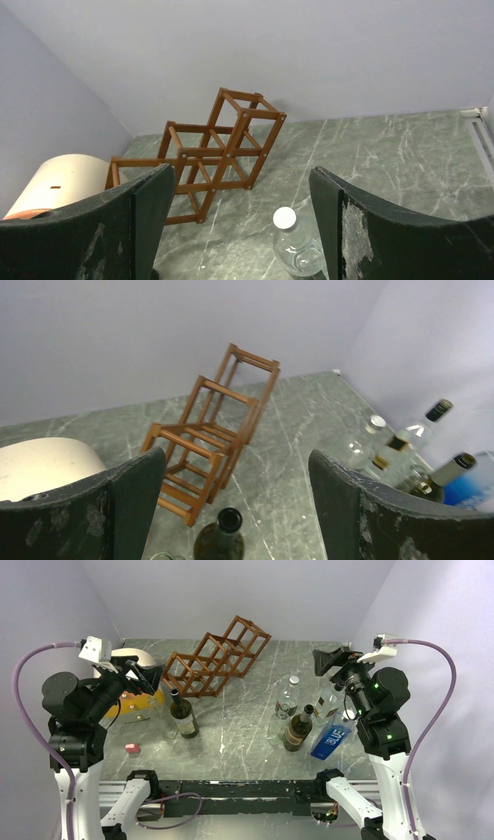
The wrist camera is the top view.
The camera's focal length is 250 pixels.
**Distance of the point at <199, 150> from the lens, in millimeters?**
about 541 millimeters

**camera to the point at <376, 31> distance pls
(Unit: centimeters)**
about 54.4 centimeters

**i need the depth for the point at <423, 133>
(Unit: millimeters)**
about 620 millimeters

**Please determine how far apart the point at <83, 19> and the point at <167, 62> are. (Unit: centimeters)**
about 25.3 centimeters

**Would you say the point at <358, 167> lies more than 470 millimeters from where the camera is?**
yes

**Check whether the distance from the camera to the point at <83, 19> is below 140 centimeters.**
yes

